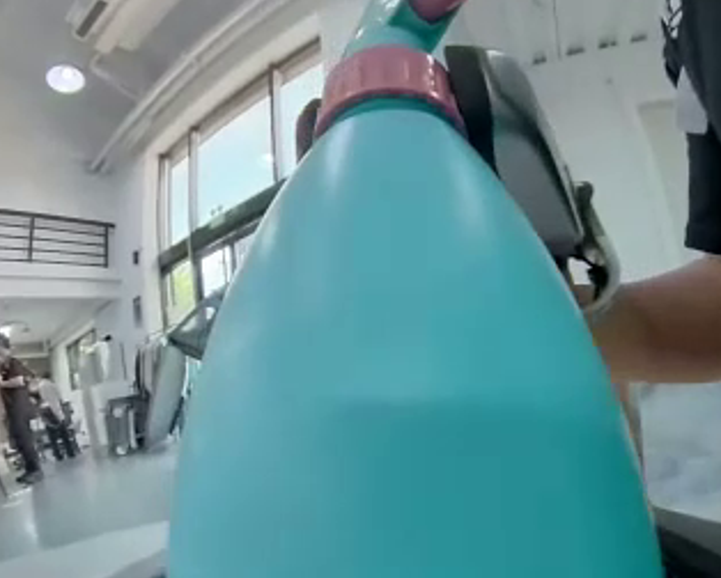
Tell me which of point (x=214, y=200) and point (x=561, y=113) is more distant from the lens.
point (x=214, y=200)
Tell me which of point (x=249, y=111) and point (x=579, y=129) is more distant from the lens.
point (x=249, y=111)
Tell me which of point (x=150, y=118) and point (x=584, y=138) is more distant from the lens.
point (x=150, y=118)
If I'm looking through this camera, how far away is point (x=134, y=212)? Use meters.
5.15
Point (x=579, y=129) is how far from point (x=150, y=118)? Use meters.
5.46
